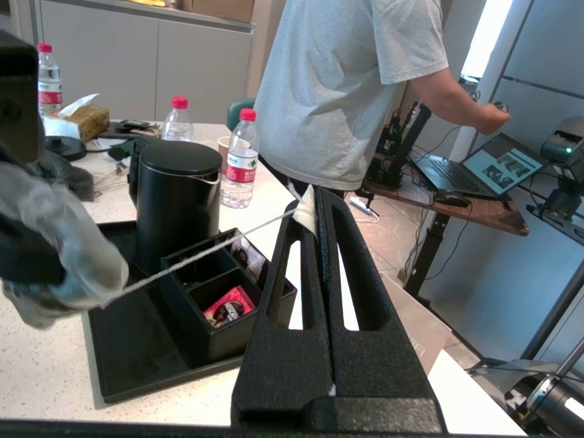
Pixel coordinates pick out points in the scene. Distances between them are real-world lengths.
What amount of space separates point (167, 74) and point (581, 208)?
1.977m

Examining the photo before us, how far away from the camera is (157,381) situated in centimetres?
43.8

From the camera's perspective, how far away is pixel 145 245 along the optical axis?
23.23 inches

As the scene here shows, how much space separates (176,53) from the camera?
209.2 cm

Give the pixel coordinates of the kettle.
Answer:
(176, 200)

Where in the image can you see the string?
[221,245]

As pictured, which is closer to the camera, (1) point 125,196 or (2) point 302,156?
(1) point 125,196

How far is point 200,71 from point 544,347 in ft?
6.809

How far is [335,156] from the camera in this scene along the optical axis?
109.5 centimetres

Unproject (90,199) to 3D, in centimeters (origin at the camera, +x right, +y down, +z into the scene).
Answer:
(-40.5, -3.9, 78.0)

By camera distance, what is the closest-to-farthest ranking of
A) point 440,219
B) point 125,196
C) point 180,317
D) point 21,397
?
point 21,397 < point 180,317 < point 125,196 < point 440,219

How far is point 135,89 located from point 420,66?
1.679m

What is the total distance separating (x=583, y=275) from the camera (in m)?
1.308

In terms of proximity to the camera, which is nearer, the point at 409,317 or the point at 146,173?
the point at 409,317

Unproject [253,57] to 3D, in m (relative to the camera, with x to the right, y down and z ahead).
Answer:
(-0.221, -0.934, 2.267)

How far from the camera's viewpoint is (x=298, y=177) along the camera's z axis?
1.141 meters

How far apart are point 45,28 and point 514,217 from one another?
83.69 inches

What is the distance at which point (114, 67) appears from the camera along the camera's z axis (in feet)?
6.575

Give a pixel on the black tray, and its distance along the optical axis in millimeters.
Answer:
(136, 353), 479 millimeters

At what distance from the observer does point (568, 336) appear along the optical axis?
1.380 metres
